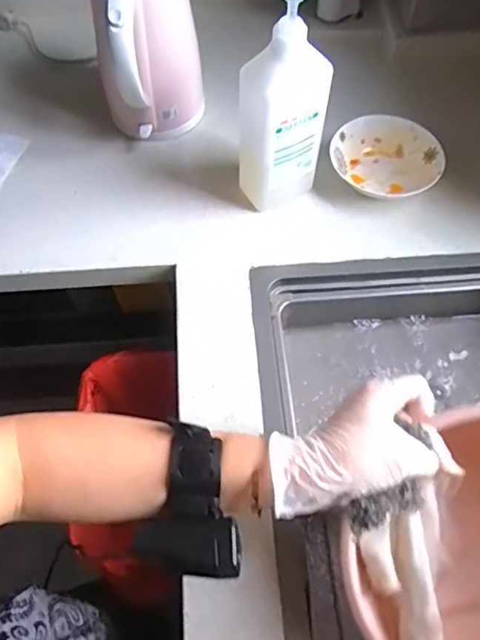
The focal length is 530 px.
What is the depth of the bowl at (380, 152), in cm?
71.8
